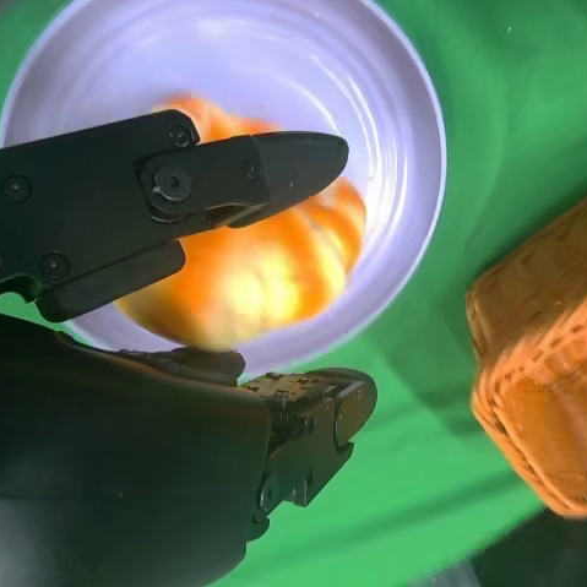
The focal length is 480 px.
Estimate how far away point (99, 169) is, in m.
0.07
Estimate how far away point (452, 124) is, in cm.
22.8
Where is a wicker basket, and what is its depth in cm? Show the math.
Position in the image: (576, 381)
Edges: (564, 213), (564, 516)
Apparent size = 516 - 213 = 303 px
True size: about 18.6 cm
Depth = focal length * true size / apparent size = 480 * 18.6 / 303 = 29.5 cm
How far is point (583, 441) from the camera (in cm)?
29.8
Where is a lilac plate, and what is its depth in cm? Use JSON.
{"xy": [246, 63], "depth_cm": 19.7}
